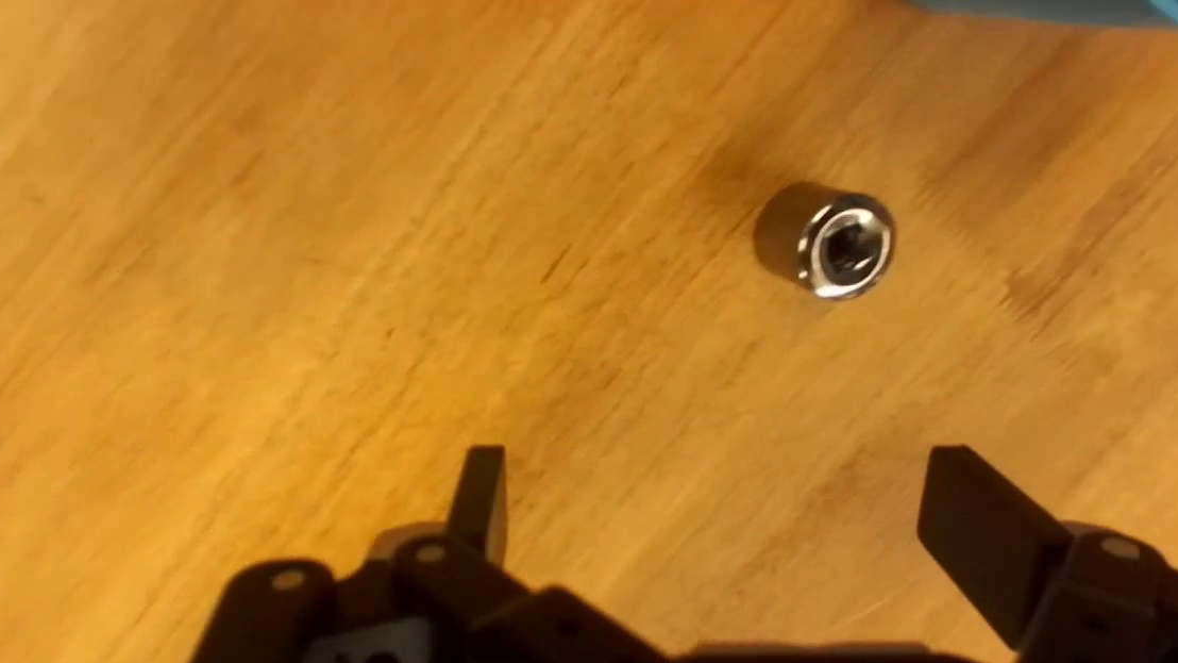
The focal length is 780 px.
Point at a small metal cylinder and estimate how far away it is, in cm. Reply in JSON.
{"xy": [826, 227], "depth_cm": 19.5}
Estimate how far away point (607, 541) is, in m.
0.243
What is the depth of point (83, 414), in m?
0.199
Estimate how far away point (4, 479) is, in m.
0.201
